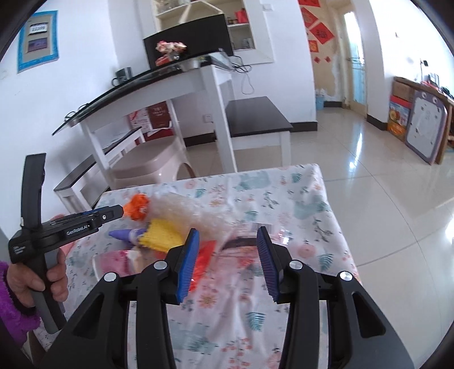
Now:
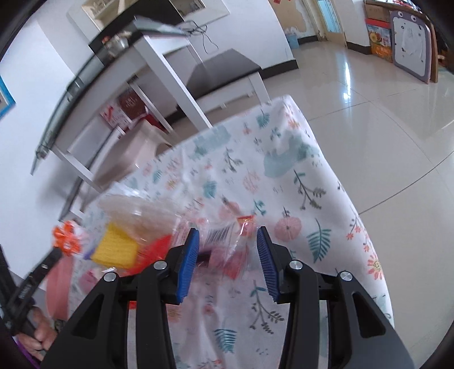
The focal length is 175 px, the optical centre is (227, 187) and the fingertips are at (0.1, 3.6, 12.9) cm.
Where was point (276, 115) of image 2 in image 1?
[306, 177]
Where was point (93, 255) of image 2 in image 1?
[142, 237]
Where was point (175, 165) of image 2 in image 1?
[220, 189]
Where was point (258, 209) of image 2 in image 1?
[287, 236]
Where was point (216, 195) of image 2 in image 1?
[257, 221]
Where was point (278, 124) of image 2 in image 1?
[307, 184]
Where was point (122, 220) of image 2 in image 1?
[182, 216]
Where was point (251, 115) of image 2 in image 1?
[288, 171]
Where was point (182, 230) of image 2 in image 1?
[230, 238]
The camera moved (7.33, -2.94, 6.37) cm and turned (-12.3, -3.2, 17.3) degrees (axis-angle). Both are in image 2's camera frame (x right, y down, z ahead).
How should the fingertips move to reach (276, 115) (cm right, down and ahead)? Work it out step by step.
Same point in image 1: (306, 177)
Lens distortion: too large to triangulate
Estimated depth ~ 20.2 cm
Right of the camera ~ 6.2 cm
Down from the camera ~ -9.0 cm
From the fingertips = (right, down, depth) - fingertips = (6.2, -9.0, 20.2) - (0.1, 3.6, 12.9) = (6.1, -12.6, 7.3) cm
Between the fingers? no
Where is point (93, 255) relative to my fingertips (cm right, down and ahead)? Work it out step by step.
Same point in image 1: (142, 237)
Lens distortion: too large to triangulate
Estimated depth ~ 14.1 cm
Right of the camera ~ -14.9 cm
Down from the camera ~ 7.6 cm
From the fingertips = (right, down, depth) - fingertips = (-14.9, 7.6, 14.1) - (0.1, 3.6, 12.9) = (-15.0, 4.0, 1.2) cm
Between the fingers? no
